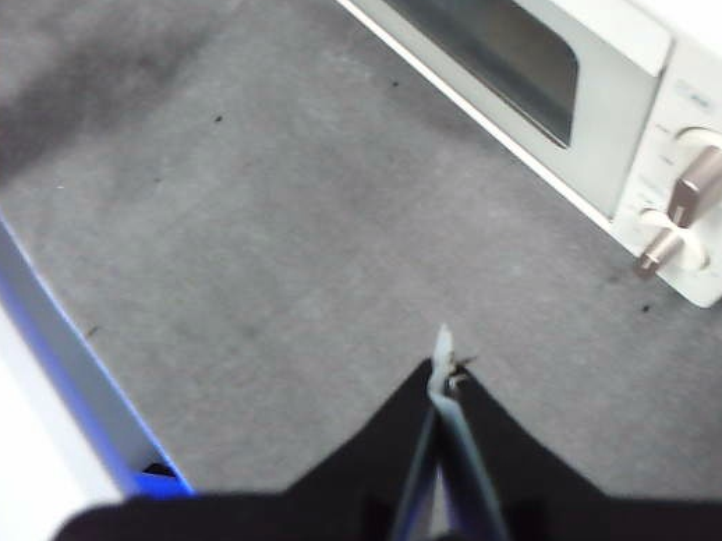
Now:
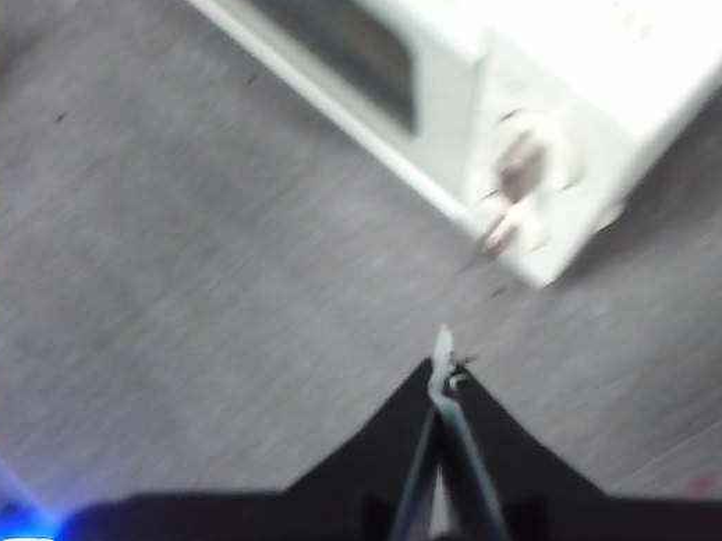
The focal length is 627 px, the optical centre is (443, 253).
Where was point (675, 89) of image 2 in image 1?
out of view
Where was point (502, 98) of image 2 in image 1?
[680, 111]
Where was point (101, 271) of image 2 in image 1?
[252, 266]
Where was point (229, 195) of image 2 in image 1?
[371, 197]
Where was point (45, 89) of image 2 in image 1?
[207, 91]
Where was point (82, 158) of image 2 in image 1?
[239, 157]
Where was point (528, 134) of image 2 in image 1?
[711, 151]
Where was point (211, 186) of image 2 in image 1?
[354, 187]
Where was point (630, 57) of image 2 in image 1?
out of view
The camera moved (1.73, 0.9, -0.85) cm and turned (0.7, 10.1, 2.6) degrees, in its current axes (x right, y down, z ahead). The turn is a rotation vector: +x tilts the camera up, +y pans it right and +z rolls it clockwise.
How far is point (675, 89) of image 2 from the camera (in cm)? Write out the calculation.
Match in image 1: out of view, so can't triangulate
Estimated depth: about 18.7 cm
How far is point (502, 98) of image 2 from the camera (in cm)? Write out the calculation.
Match in image 1: (680, 111)
Lens distortion: small
With the camera's turn undone = (680, 111) rotated by (-0.7, -10.1, -2.6) degrees = (554, 118)
Disparity in x = 554 - 502 = 52 px
Pixels from centre = 554 - 443 = 111 px
Depth = (focal length * move right - pixels from centre * move ahead) / disparity = (627 * 1.73 - 111 * (-0.85)) / 52 = (1084.71 - (-94.35)) / 52 = 1179.06 / 52 = 22.7 cm
